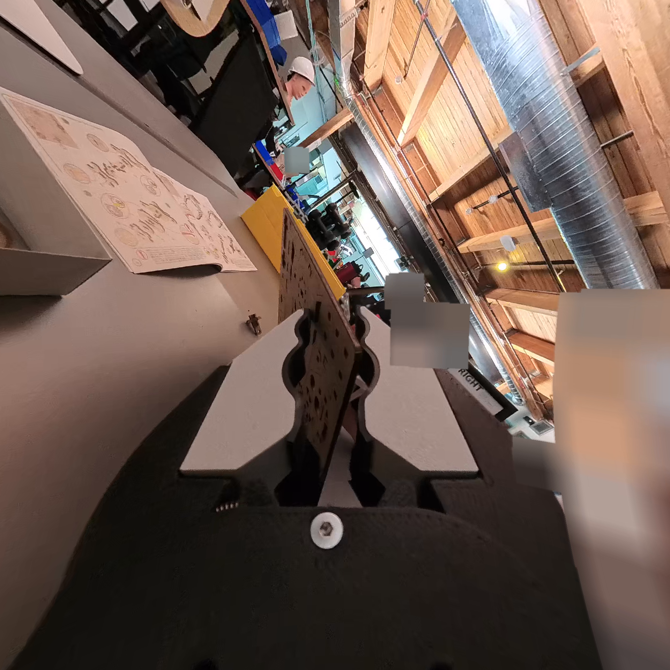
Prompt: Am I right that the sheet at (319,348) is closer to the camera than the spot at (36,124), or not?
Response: Yes

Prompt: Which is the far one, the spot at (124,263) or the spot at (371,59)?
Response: The spot at (371,59)

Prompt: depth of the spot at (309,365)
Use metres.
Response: 0.15m

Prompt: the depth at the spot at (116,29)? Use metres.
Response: 2.34m

